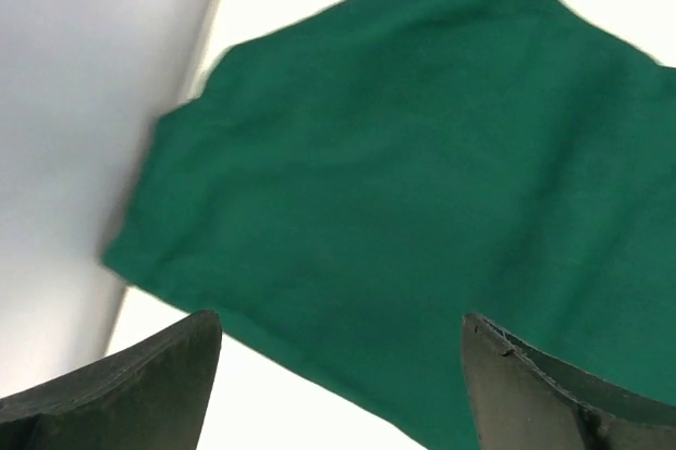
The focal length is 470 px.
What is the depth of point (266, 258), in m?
0.333
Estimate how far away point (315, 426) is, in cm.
34.2
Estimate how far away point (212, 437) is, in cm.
34.9
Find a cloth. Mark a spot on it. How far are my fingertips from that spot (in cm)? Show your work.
Where the fingertips would meet: pixel (338, 320), depth ≈ 14.9 cm
Cloth: pixel (435, 160), depth ≈ 31.8 cm
Forward = object depth - fingertip depth = 31.8 - 14.9 = 16.9 cm
Right of the fingertips ≈ 6.0 cm
Down from the fingertips ≈ -8.9 cm
Distance = √(forward² + right² + down²) = √(16.9² + 6.0² + (-8.9)²) = 20.0 cm
